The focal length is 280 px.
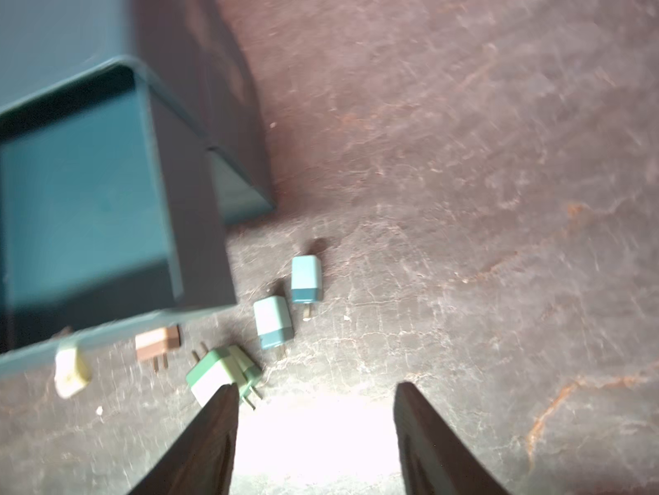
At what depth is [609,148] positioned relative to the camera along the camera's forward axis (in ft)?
0.980

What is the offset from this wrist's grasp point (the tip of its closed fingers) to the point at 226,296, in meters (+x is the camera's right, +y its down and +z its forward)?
(-0.054, -0.023, 0.060)

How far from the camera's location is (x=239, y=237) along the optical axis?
1.123 ft

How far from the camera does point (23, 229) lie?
7.79 inches

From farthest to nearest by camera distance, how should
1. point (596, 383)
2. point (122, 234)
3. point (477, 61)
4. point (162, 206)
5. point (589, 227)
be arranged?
1. point (477, 61)
2. point (589, 227)
3. point (596, 383)
4. point (122, 234)
5. point (162, 206)

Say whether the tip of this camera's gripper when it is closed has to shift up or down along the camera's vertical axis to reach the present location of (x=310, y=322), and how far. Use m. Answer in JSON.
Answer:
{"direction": "down", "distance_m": 0.029}

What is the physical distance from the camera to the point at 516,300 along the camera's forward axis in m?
0.287

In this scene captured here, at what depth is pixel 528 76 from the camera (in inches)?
12.73

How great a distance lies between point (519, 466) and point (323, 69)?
453mm

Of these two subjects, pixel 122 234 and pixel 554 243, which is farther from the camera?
pixel 554 243

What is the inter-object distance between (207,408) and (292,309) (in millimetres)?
240

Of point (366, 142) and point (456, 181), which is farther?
point (366, 142)

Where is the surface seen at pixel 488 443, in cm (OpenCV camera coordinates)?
(14.6, 16.9, 26.9)

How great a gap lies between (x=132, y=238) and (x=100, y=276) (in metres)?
0.034

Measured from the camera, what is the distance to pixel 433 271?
30.2 cm

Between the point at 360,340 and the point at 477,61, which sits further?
the point at 477,61

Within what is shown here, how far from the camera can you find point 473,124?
1.061ft

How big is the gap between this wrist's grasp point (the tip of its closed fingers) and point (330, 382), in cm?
21.9

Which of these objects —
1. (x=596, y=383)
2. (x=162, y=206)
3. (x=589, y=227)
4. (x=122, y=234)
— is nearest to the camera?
(x=162, y=206)

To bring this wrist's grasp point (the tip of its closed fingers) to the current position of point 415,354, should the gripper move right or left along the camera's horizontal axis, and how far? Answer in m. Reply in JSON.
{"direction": "right", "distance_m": 0.092}

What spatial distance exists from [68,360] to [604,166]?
1.518ft

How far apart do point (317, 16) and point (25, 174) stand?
0.377 meters

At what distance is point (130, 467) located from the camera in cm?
31.0

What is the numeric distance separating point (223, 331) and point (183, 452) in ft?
0.919

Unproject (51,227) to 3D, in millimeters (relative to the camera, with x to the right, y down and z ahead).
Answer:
(-211, -14, 196)

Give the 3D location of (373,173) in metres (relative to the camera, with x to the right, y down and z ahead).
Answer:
(0.051, -0.082, 0.331)

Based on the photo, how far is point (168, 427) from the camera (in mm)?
313
